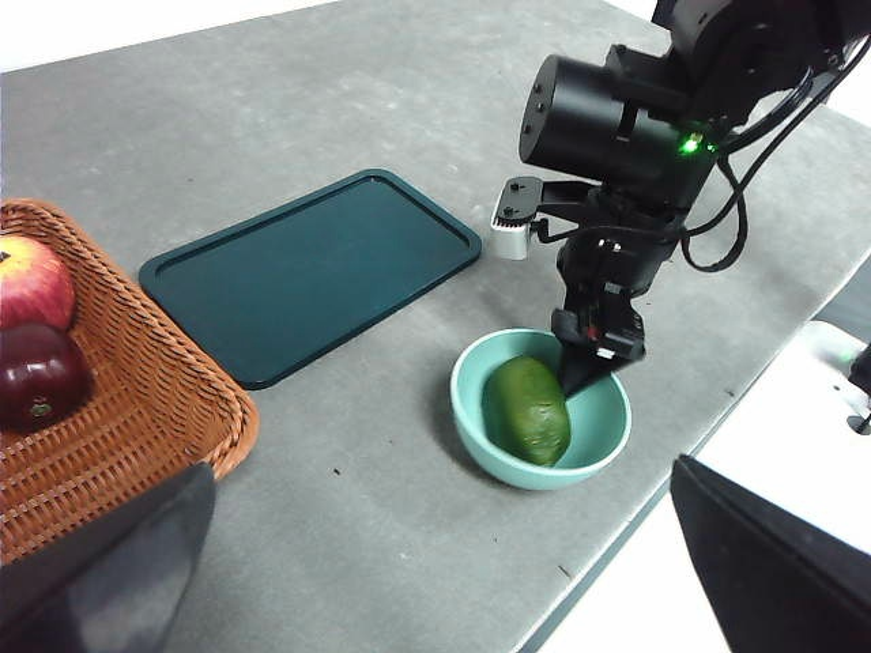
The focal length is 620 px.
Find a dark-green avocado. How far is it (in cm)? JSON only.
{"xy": [527, 410], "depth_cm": 40.8}
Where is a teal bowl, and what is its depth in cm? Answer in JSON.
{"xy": [463, 397], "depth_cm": 44.1}
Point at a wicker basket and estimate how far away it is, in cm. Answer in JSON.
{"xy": [151, 410], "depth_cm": 41.4}
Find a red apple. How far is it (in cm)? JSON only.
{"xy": [27, 279], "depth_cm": 39.9}
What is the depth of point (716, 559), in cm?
10.5
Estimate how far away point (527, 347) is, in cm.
45.6
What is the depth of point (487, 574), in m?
0.383
